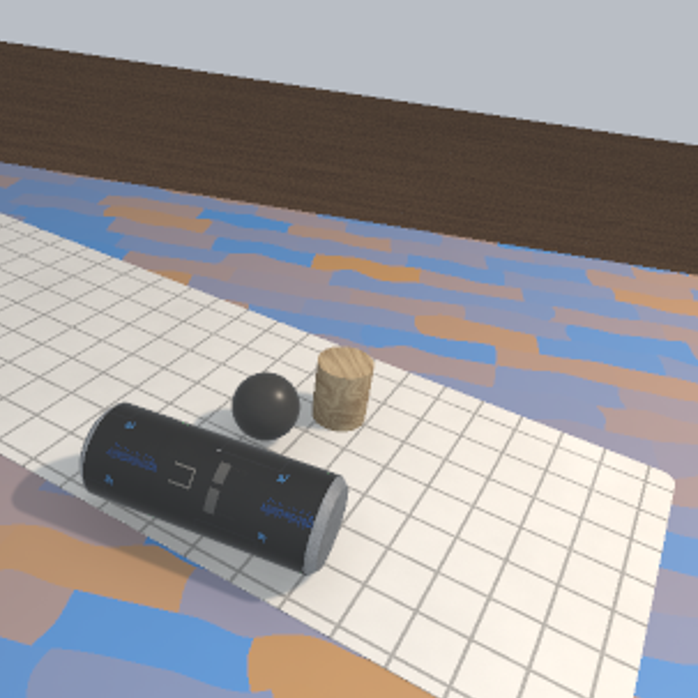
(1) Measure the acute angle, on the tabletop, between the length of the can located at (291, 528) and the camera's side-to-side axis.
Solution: 19 deg
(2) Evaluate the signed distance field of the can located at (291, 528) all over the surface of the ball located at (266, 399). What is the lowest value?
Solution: 3.2 cm
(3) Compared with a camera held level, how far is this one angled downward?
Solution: 33 deg
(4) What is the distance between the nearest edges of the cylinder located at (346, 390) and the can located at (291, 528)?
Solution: 7.6 cm
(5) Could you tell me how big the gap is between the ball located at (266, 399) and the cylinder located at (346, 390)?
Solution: 1.5 cm
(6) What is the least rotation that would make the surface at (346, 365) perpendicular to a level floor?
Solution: 89 deg
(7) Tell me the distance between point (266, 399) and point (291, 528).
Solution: 10.4 cm
